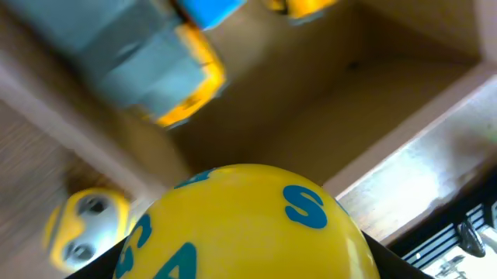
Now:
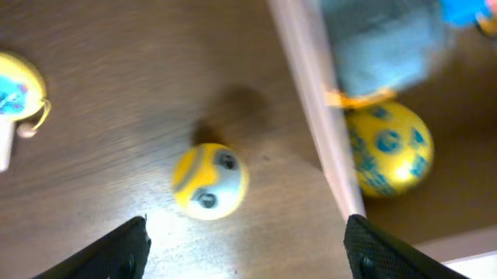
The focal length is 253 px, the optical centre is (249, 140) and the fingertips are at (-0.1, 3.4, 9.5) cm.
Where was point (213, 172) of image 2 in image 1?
[78, 223]
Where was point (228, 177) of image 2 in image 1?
[100, 220]
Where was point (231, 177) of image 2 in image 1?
[104, 218]
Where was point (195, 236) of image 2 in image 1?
out of view
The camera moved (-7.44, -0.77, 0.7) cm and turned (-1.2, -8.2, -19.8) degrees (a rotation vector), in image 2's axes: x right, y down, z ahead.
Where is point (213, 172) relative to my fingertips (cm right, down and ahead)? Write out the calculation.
In image 1: (78, 223)
Lens distortion: small
Without the rotation = (78, 223) rotated by (1.2, 8.2, 19.8) degrees = (111, 159)
Shift in x = 111 - 213 = -102 px
Pixels from centre = 111 - 249 = -138 px
Depth = (focal length × move right - pixels from centre × move ahead) / shift = (253 × (-7.44) - (-138) × 0.7) / (-102) = (-1882.32 - (-96.6)) / (-102) = -1785.72 / (-102) = 17.5 cm
Right of the camera = (x - centre x) × depth / focal length = (213 - 249) × 17.5 / 253 = -2.5 cm
Down from the camera = (y - centre y) × depth / focal length = (172 - 140) × 17.5 / 253 = 2.2 cm
Offset = (right, down, depth) - fingertips = (-2.5, 2.2, 17.5) - (-0.1, 3.4, 9.5) = (-2.4, -1.2, 8.0) cm
Between the fingers? no
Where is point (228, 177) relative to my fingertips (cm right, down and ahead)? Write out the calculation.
In image 1: (100, 220)
Lens distortion: small
Without the rotation = (100, 220) rotated by (1.2, 8.2, 19.8) degrees = (130, 164)
Shift in x = 130 - 228 = -98 px
Pixels from centre = 130 - 249 = -119 px
Depth = (focal length × move right - pixels from centre × move ahead) / shift = (253 × (-7.44) - (-119) × 0.7) / (-98) = (-1882.32 - (-83.3)) / (-98) = -1799.02 / (-98) = 18.4 cm
Right of the camera = (x - centre x) × depth / focal length = (228 - 249) × 18.4 / 253 = -1.5 cm
Down from the camera = (y - centre y) × depth / focal length = (177 - 140) × 18.4 / 253 = 2.7 cm
Offset = (right, down, depth) - fingertips = (-1.5, 2.7, 18.4) - (-0.1, 3.4, 9.5) = (-1.4, -0.7, 8.9) cm
Between the fingers? no
